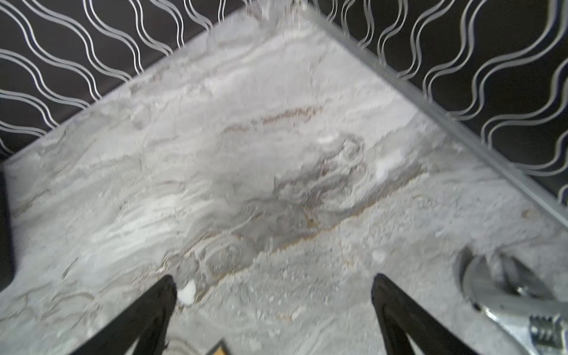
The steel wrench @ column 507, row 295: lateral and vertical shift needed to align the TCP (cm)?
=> right 16.8 cm / down 5.0 cm
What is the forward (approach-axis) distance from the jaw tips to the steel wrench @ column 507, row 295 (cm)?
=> 3.1 cm
